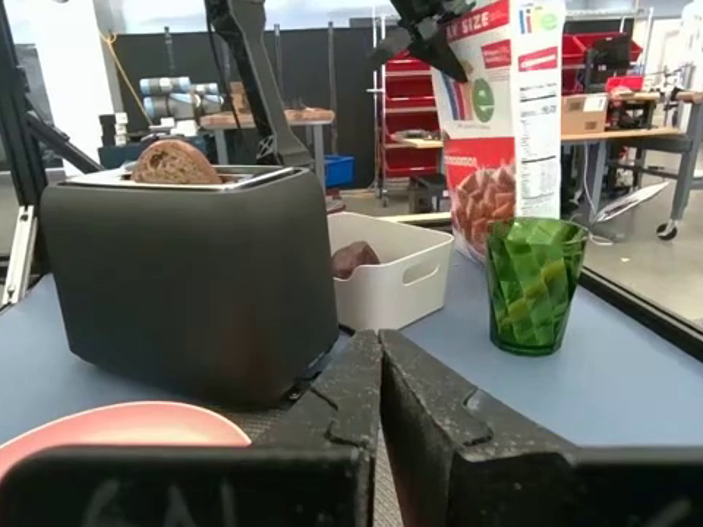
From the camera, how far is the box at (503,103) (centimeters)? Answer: 52.2 centimeters
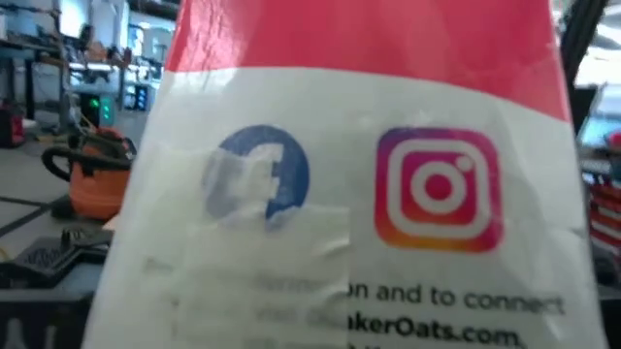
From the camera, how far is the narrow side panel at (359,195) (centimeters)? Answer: 5.4 centimeters
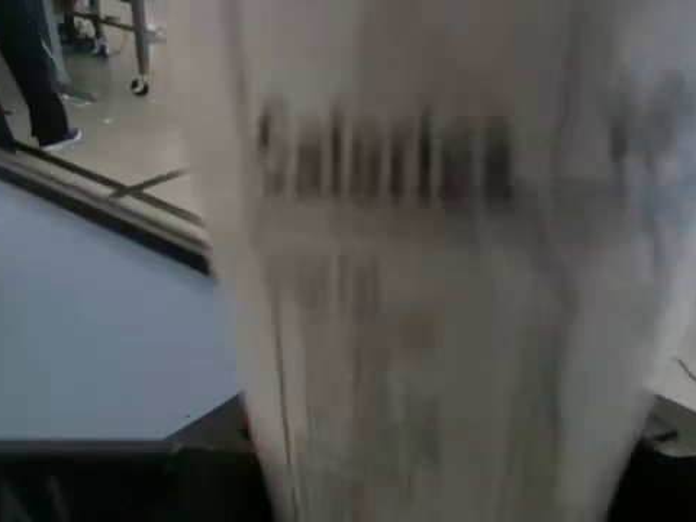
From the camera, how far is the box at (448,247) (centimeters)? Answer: 4.0 centimeters
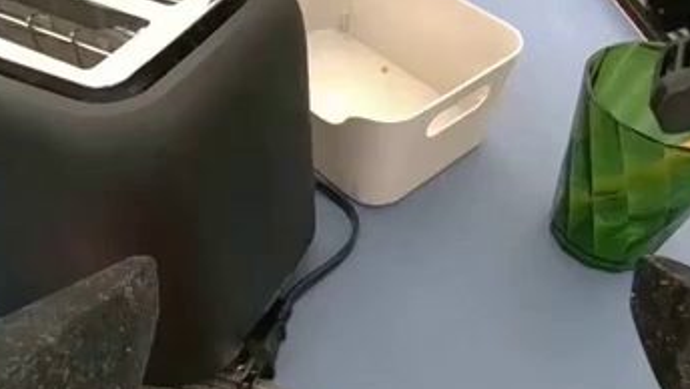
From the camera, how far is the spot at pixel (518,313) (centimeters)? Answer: 36.6 centimeters
